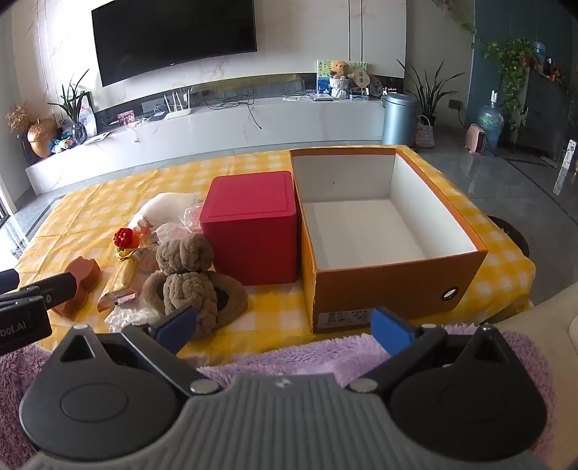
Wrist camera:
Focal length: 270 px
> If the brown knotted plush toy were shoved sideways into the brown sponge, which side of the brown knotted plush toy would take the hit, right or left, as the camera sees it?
Left
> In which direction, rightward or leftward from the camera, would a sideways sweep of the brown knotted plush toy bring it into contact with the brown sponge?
Leftward
